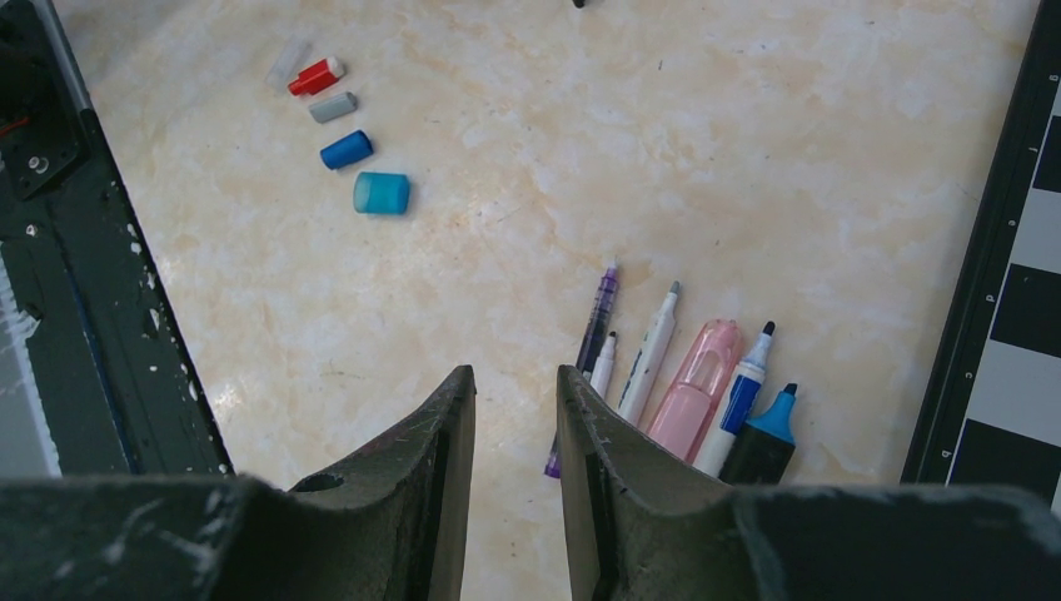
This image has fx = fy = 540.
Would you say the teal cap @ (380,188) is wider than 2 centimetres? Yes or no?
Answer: Yes
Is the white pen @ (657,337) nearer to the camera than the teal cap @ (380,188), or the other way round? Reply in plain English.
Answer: The nearer to the camera, of the teal cap @ (380,188) and the white pen @ (657,337), is the white pen.
